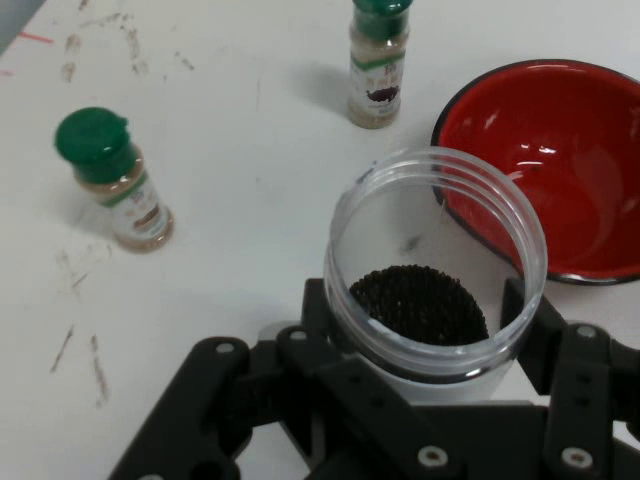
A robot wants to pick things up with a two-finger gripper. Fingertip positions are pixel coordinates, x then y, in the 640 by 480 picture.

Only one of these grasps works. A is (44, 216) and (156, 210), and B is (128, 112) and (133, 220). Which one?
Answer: B

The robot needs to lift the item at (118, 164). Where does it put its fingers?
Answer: [[56, 191], [159, 144]]

